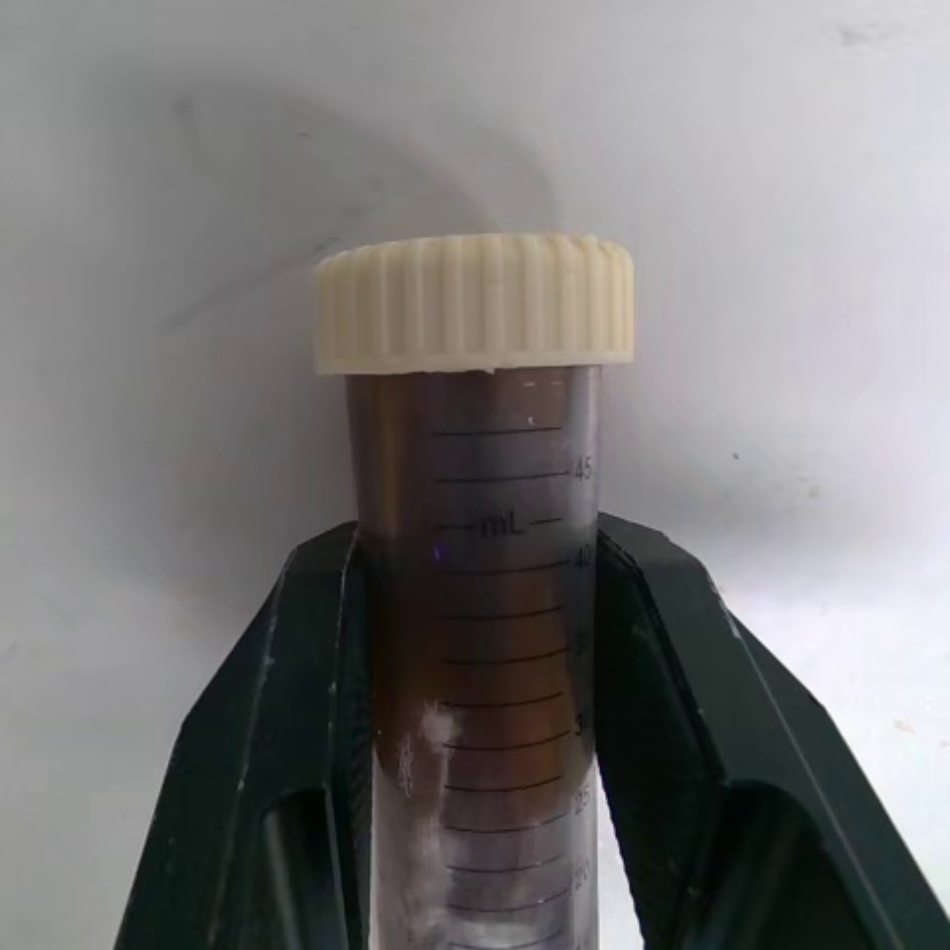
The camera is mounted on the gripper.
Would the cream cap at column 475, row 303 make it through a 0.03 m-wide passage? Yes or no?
yes
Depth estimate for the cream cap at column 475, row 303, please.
Around 7.2 cm.
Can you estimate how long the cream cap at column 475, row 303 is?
I'd guess 3.1 cm.
